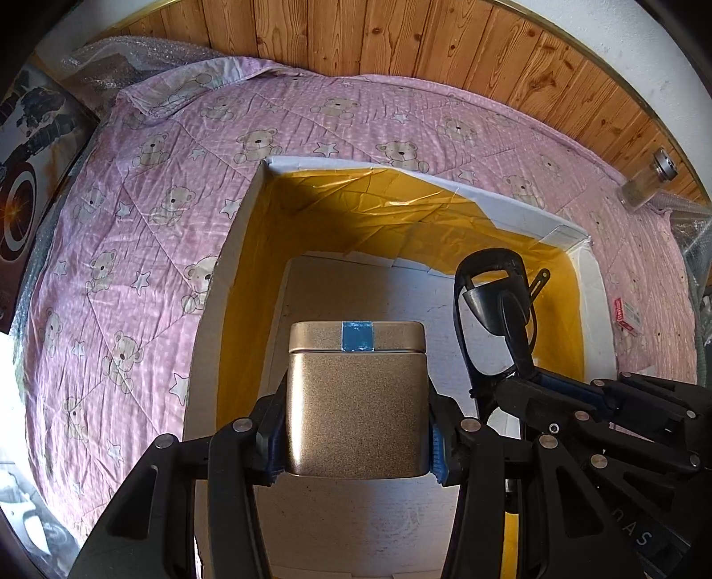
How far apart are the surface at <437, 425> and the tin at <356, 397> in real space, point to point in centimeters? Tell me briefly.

I'd say 2.8 cm.

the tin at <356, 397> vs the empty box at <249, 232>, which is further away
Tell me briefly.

The empty box is deeper.

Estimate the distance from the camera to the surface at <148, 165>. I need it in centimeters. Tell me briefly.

Roughly 26.0 cm.

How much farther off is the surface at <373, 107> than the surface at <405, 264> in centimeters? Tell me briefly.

Around 8.6 cm deeper.

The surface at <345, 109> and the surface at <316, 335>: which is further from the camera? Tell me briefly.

The surface at <345, 109>, it's more distant.

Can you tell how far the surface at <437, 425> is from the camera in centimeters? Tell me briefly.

Approximately 7.9 cm.

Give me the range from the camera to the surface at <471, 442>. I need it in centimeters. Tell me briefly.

Roughly 6.8 cm.

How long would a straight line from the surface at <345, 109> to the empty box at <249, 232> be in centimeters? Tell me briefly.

It comes to 29.7 cm.

